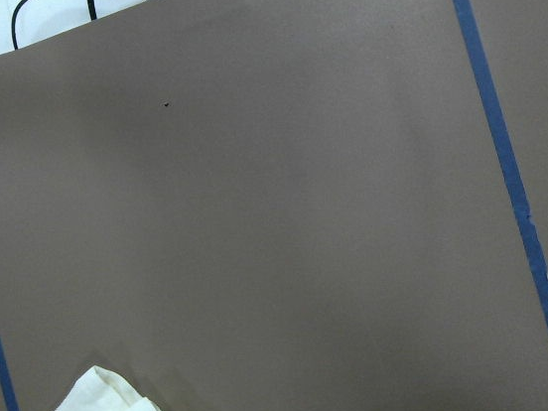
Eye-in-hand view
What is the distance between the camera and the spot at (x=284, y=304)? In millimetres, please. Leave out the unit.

322

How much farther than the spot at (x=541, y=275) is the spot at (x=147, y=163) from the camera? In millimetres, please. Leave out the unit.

49

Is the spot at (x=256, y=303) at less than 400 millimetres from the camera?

Yep

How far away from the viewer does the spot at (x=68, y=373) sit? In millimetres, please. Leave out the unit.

352

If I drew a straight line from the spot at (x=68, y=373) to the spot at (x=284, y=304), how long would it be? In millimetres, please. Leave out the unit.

175

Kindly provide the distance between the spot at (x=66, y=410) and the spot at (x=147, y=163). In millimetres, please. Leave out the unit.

194

